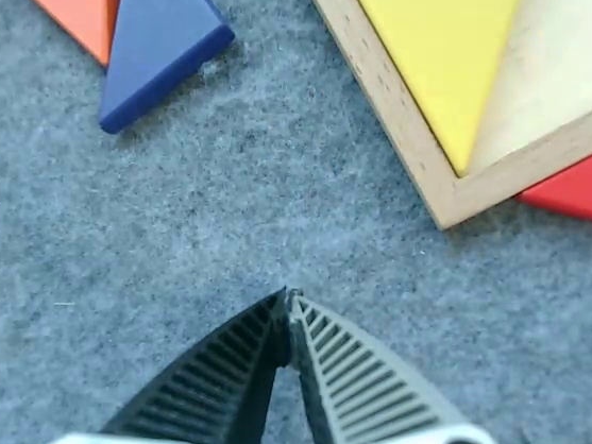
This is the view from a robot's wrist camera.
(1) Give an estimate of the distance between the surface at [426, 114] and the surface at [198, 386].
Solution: Around 8.3 cm
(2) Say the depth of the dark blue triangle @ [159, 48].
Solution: Around 13.7 cm
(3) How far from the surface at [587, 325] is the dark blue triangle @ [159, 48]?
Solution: Around 13.4 cm
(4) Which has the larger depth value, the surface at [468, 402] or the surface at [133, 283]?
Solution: The surface at [133, 283]
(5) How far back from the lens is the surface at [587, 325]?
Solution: Around 11.7 cm
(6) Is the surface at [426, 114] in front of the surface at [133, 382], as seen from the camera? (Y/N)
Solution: Y
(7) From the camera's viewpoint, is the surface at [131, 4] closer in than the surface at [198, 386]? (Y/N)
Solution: N
